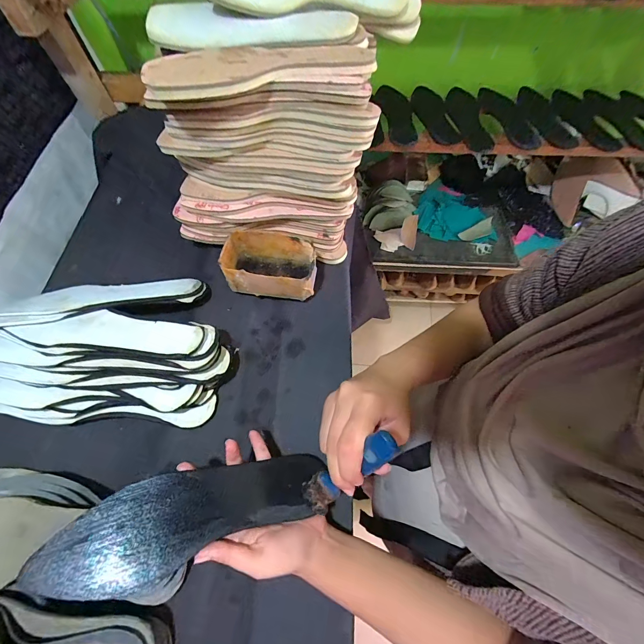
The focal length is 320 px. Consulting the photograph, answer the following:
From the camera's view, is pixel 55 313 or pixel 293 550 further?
pixel 55 313

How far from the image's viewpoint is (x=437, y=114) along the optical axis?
0.746 meters

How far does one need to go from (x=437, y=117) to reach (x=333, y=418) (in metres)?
0.789

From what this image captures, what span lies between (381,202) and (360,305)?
0.377 metres

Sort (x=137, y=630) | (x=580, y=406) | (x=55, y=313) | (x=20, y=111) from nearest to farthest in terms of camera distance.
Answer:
(x=580, y=406), (x=137, y=630), (x=55, y=313), (x=20, y=111)

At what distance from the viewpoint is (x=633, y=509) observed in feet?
0.567

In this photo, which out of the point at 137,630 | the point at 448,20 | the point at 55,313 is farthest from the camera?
the point at 448,20

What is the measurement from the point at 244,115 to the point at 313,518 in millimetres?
433

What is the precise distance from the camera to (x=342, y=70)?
1.130ft

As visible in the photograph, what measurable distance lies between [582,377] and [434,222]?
0.737 meters

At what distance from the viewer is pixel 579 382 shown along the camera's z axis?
0.218 meters

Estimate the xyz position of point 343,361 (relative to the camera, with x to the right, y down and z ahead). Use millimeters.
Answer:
(29, 54, 430)

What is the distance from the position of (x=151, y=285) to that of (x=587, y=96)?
108.6 cm

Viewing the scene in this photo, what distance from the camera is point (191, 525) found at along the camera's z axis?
279 millimetres

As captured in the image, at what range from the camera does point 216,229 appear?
1.542ft

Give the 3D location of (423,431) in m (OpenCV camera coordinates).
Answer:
(0.129, 0.139, 0.404)

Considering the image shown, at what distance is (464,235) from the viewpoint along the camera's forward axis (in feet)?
2.808

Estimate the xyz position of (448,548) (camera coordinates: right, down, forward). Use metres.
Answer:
(0.141, 0.252, 0.352)

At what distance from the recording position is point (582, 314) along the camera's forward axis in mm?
219

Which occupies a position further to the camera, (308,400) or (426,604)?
(308,400)

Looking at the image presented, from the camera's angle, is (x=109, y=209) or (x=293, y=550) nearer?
(x=293, y=550)

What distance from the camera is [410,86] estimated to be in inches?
41.90

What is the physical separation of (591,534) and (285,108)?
1.473 ft
